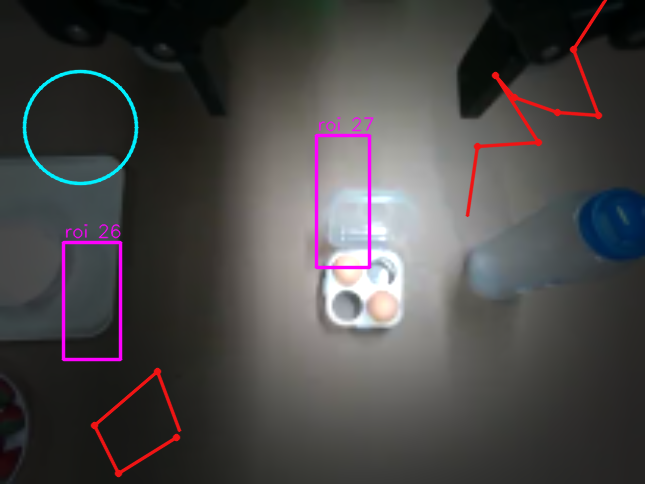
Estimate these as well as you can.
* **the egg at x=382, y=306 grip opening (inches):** 1.5
